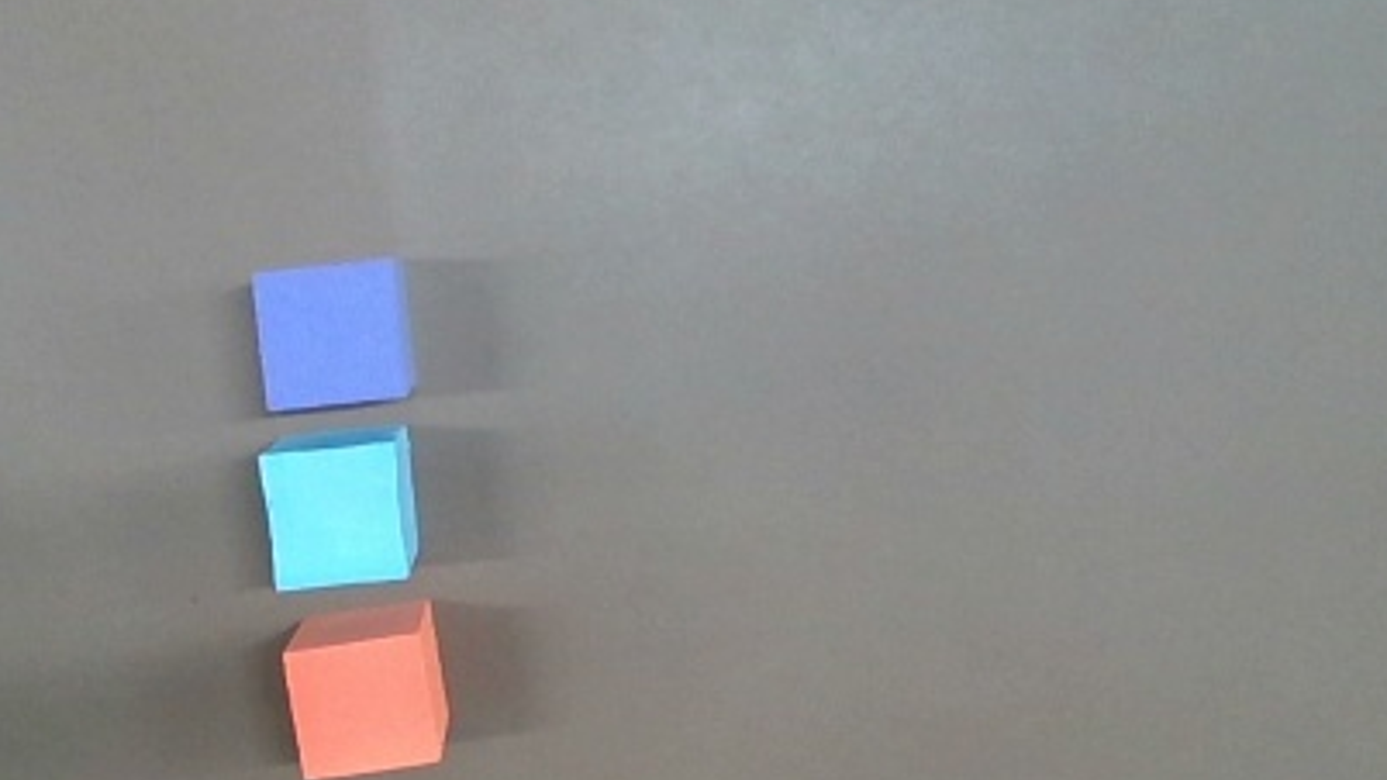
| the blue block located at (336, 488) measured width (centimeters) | 6.4 |
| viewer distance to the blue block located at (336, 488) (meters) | 0.597 |
